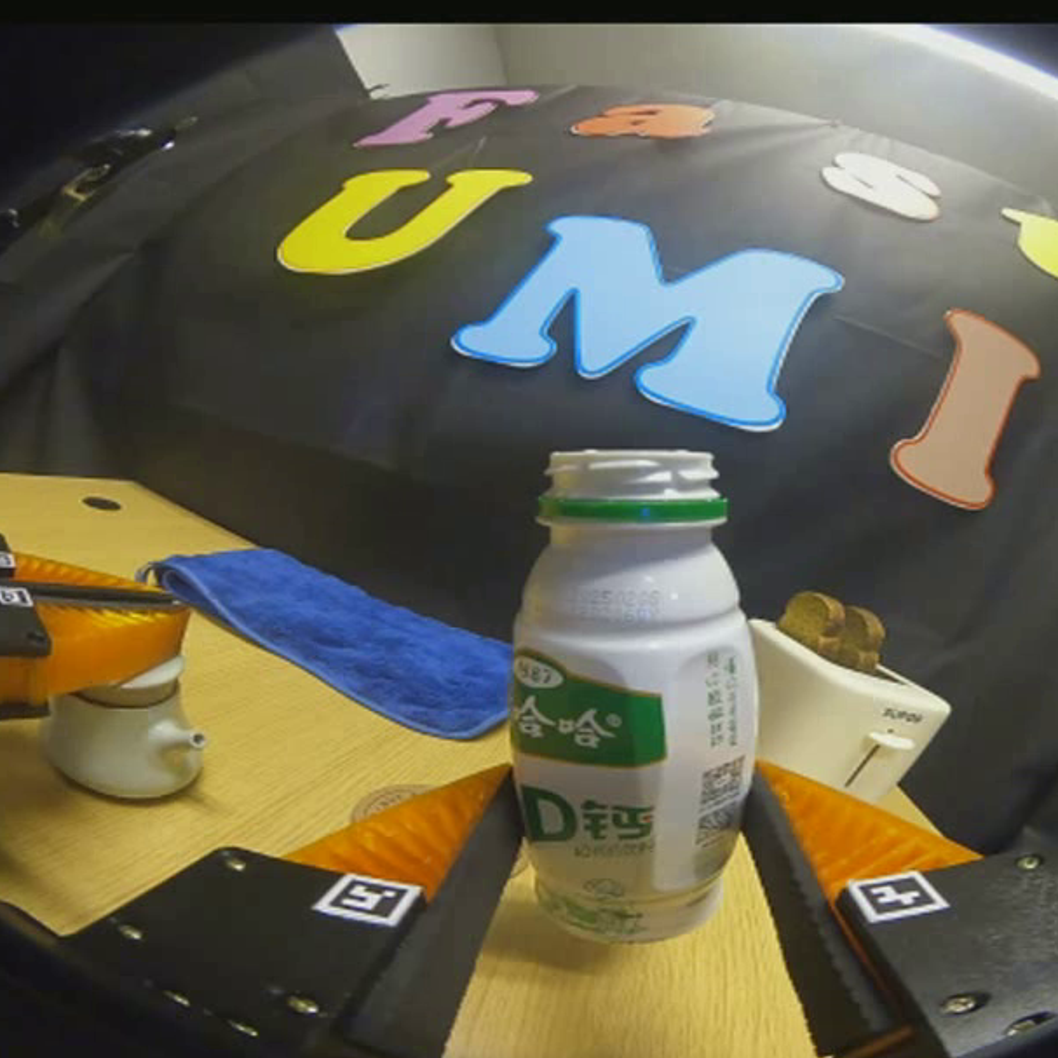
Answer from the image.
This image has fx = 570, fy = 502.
Question: Looking at the bottle at <637, 664>, how wide is it, in centimeters? No need to be exact.
Answer: 5

Question: In this picture, how far from the camera is the blue towel at <420, 668>, in centimeters? No need to be exact.
Answer: 42

Question: If I'm looking through this camera, how far away is the bottle at <637, 664>, in centimeters? No need to be exact.
Answer: 11

